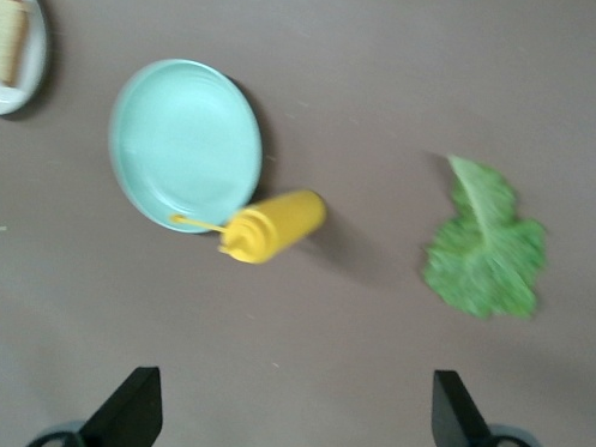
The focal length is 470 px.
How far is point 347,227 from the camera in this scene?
512mm

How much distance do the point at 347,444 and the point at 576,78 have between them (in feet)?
1.56

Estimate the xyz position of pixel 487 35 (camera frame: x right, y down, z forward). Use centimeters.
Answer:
(17.9, -17.8, 42.0)

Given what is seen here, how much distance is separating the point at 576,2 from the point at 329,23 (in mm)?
232

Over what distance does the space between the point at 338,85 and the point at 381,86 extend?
0.05 m

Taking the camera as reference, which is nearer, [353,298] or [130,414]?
[130,414]

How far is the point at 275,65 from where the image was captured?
0.51 metres

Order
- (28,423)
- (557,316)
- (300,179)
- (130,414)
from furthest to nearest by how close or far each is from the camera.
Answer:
1. (28,423)
2. (300,179)
3. (557,316)
4. (130,414)

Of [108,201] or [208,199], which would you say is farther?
[108,201]

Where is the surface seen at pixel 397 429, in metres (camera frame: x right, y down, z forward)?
(0.116, 0.240, 0.537)

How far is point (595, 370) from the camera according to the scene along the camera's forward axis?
1.445 feet

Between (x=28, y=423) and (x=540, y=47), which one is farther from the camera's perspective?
(x=28, y=423)

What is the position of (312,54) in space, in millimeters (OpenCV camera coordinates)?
(16, -180, 489)

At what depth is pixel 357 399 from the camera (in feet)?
1.80

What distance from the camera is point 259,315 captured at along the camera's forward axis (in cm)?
58.0

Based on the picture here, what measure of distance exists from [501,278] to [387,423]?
0.22m

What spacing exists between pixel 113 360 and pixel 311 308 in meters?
0.33

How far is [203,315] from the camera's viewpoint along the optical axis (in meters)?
0.61

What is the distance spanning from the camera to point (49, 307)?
2.358 feet

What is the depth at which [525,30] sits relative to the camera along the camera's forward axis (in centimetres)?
40.6

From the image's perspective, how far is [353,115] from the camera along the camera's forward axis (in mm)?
485

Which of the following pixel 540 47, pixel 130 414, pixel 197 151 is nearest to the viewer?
pixel 130 414

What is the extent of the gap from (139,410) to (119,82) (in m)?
0.54
